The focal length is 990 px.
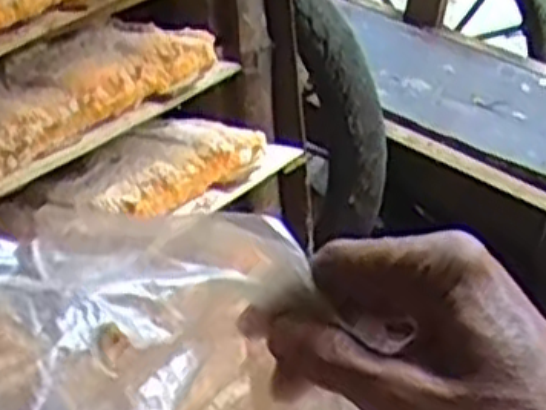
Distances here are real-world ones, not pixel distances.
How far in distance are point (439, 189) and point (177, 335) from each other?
989mm

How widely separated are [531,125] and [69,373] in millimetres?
1218

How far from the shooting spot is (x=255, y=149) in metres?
0.713

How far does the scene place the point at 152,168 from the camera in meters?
0.644

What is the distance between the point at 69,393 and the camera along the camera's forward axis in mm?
303

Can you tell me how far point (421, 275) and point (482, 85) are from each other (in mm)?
1297

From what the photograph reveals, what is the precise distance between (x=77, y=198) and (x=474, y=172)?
78.6 cm

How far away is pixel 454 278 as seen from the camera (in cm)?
33.4

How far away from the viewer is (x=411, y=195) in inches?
50.71

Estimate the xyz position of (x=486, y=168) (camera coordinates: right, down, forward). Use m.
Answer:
(0.284, -0.049, 1.298)

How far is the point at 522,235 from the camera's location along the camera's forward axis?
1295 millimetres

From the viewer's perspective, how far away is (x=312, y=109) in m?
1.312

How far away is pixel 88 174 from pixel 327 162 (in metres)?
0.694

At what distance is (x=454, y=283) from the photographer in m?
0.334

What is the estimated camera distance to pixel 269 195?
81.2 cm

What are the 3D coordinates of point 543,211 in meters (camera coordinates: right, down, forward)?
(0.355, 0.008, 1.277)

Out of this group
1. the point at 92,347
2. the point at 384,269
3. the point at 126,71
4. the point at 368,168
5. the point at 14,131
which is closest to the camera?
the point at 92,347

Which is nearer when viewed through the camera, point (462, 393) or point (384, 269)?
point (462, 393)

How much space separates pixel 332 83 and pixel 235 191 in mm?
621

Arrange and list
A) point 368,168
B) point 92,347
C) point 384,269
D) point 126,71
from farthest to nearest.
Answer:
point 368,168 → point 126,71 → point 384,269 → point 92,347

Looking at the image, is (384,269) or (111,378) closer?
(111,378)

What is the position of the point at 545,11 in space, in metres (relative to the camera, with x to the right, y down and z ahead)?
(0.516, -0.367, 1.855)

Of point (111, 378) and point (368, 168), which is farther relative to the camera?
point (368, 168)
